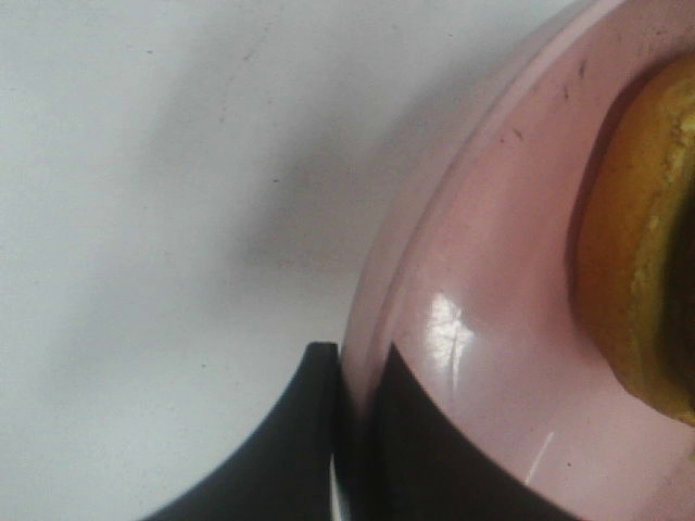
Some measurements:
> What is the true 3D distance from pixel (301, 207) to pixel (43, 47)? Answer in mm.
About 94 millimeters
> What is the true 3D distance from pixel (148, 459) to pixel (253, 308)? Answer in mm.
About 64 millimeters
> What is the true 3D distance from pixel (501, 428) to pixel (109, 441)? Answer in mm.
About 133 millimeters
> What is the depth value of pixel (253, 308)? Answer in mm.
About 200 millimeters
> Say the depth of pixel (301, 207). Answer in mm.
About 201 millimeters
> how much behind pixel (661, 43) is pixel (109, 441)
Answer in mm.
About 65 millimeters
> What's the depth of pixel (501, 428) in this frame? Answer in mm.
About 133 millimeters
